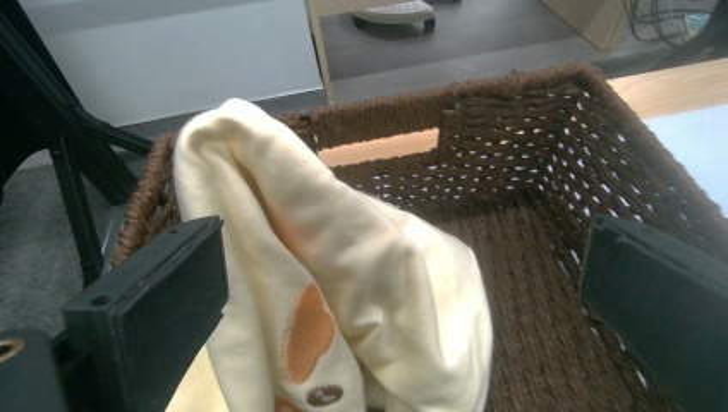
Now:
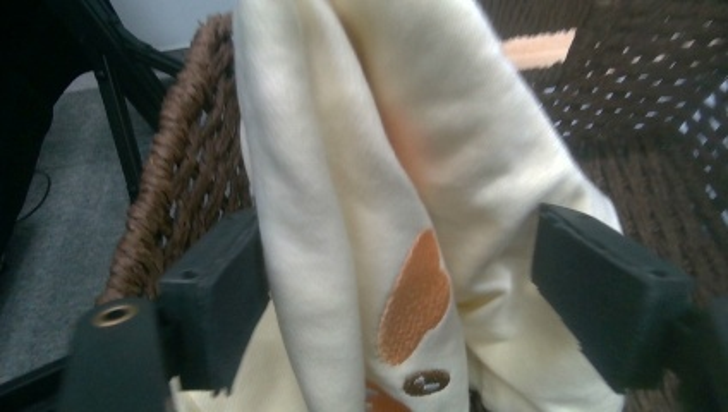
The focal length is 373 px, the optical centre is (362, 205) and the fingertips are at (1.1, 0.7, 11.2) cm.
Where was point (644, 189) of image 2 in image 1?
[517, 236]
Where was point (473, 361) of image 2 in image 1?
[375, 384]
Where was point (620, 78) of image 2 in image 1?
[482, 156]
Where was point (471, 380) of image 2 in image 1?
[372, 398]
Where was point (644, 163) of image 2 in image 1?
[517, 216]
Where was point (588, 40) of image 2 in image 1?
[447, 134]
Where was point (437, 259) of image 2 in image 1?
[321, 304]
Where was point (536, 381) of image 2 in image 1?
[410, 390]
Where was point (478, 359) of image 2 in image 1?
[377, 381]
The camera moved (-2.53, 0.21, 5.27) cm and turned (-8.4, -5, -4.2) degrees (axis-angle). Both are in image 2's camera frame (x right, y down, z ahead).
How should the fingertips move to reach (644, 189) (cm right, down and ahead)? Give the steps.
Match in image 1: (517, 236)
Lens distortion: small
Without the rotation = (517, 236) rotated by (8.4, 5, 4.2) degrees = (555, 194)
Parallax in x = 555 - 644 = -89 px
Pixels from centre = 555 - 362 = 193 px
Depth = (focal length * move right - pixels from centre * move ahead) / parallax = (373 * (-2.53) - 193 * 5.27) / (-89) = (-943.69 - 1017.11) / (-89) = -1960.8 / (-89) = 22.0 cm
Right of the camera: about 16.8 cm
Down from the camera: about -0.9 cm
Offset = (right, down, depth) - fingertips = (16.8, -0.9, 22.0) - (1.1, 0.7, 11.2) = (15.7, -1.6, 10.8) cm
Between the fingers? no
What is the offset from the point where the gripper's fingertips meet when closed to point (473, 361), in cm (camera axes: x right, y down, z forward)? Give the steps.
Match in image 1: (375, 384)
Lens distortion: small
Without the rotation = (375, 384) rotated by (8.4, 5, 4.2) degrees = (396, 323)
Parallax in x = 396 - 473 = -77 px
Pixels from centre = 396 - 362 = 34 px
Depth = (focal length * move right - pixels from centre * move ahead) / parallax = (373 * (-2.53) - 34 * 5.27) / (-77) = (-943.69 - 179.18) / (-77) = -1122.87 / (-77) = 14.6 cm
Right of the camera = (x - centre x) * depth / focal length = (473 - 362) * 14.6 / 373 = 4.3 cm
Down from the camera = (y - centre y) * depth / focal length = (361 - 205) * 14.6 / 373 = 6.1 cm
Offset = (right, down, depth) - fingertips = (4.3, 6.1, 14.6) - (1.1, 0.7, 11.2) = (3.2, 5.4, 3.4) cm
Between the fingers? no
